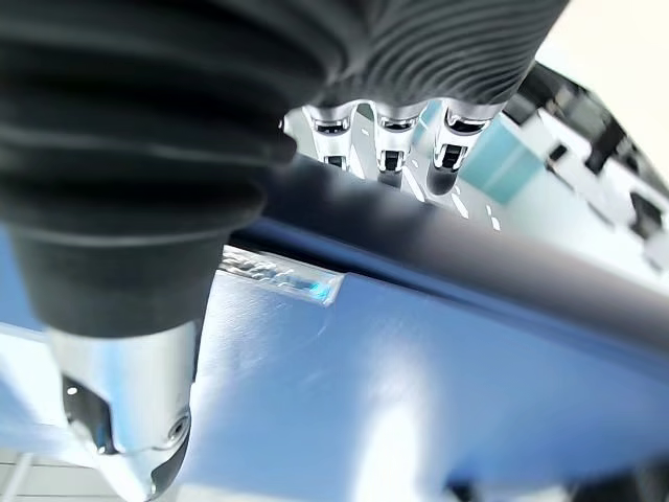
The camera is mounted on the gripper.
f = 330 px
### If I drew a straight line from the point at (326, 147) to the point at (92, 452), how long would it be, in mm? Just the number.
151

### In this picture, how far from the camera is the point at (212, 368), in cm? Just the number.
12.9

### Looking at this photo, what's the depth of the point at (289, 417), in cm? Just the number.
16.8

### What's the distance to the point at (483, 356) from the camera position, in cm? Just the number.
10.8

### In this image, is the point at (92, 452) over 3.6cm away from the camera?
yes

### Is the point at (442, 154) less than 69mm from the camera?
no

